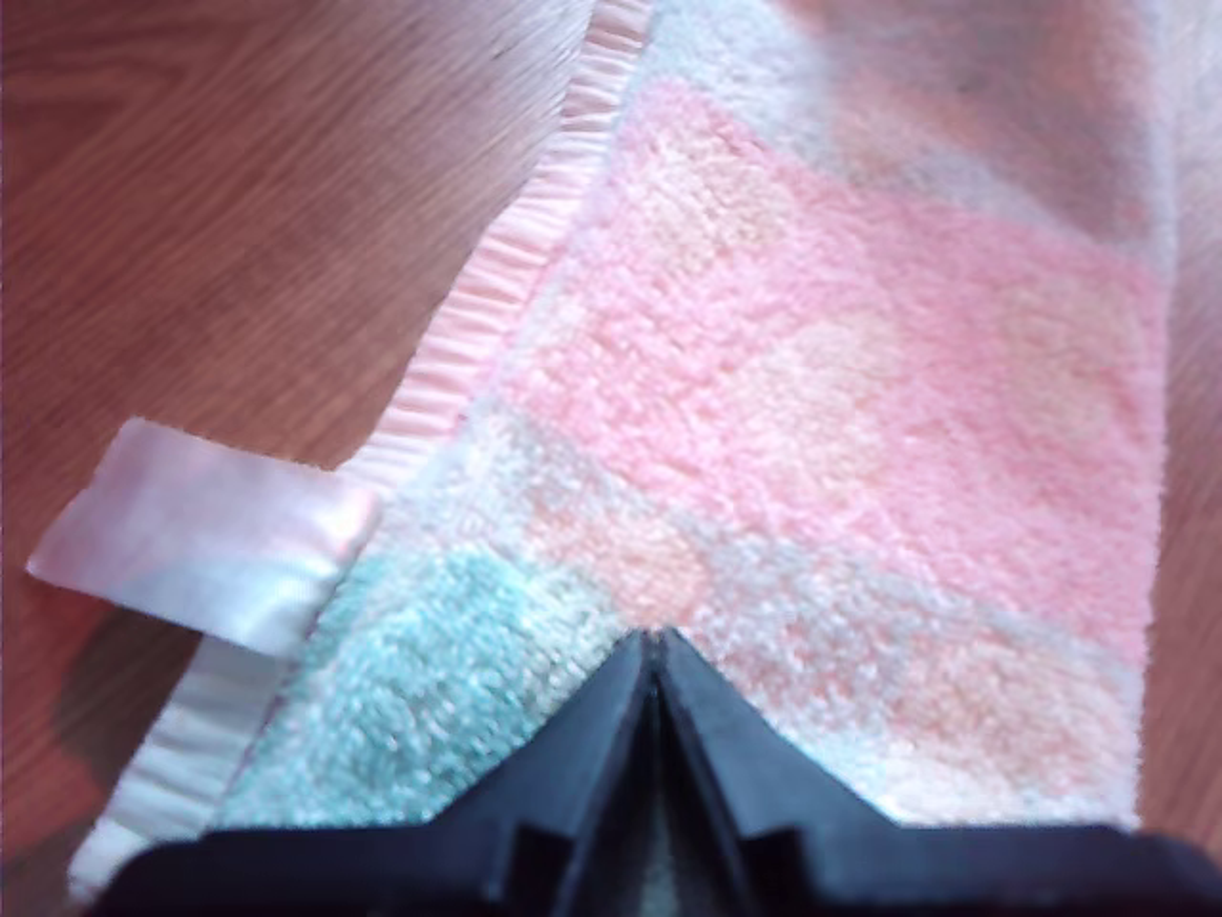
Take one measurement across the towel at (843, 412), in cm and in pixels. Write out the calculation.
True size ≈ 14.0 cm
Opposite edges: (386, 412), (1161, 412)
Size in the image = 1161 - 386 = 775 px
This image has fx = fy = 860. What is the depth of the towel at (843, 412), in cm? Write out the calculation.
Distance = focal length * true size / size in the image = 860 * 14.0 / 775 = 15.5 cm
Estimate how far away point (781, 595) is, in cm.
13.6
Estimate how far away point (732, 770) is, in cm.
8.9
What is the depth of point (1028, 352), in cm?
15.9
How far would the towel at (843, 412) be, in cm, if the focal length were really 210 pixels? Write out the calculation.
Distance = focal length * true size / size in the image = 210 * 14.0 / 775 = 3.8 cm
